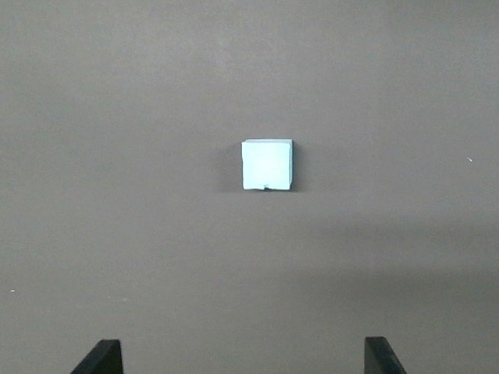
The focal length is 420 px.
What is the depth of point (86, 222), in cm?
63.0
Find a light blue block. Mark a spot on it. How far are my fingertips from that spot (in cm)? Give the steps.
Where the fingertips would meet: at (245, 365), depth ≈ 16.4 cm
Light blue block: at (266, 158), depth ≈ 52.1 cm
Forward = object depth - fingertip depth = 52.1 - 16.4 = 35.7 cm
Right of the fingertips ≈ 0.4 cm
Down from the fingertips ≈ -12.5 cm
Straight-line distance = sqrt(forward^2 + right^2 + down^2) = sqrt(35.7^2 + 0.4^2 + (-12.5)^2) = 37.8 cm
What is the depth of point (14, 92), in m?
0.595
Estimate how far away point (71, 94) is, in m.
0.588
